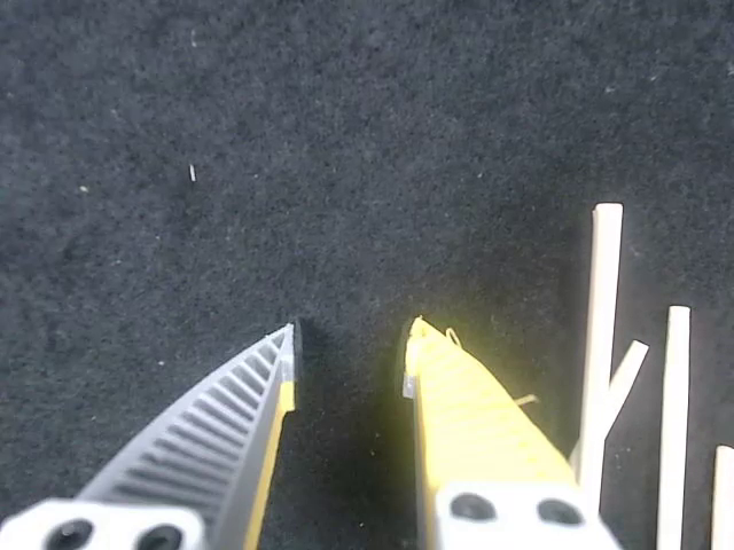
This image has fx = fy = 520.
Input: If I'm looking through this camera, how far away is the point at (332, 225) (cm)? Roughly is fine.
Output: The point at (332, 225) sits about 12 cm away.
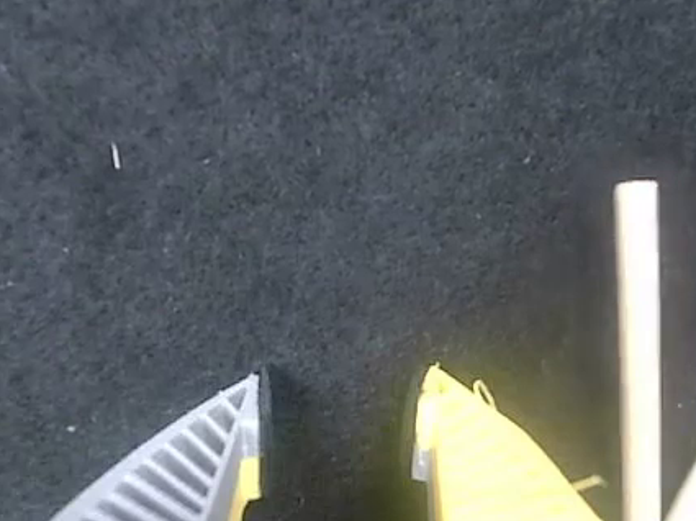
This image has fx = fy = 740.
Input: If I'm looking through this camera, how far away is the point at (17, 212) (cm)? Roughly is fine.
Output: The point at (17, 212) sits about 13 cm away.
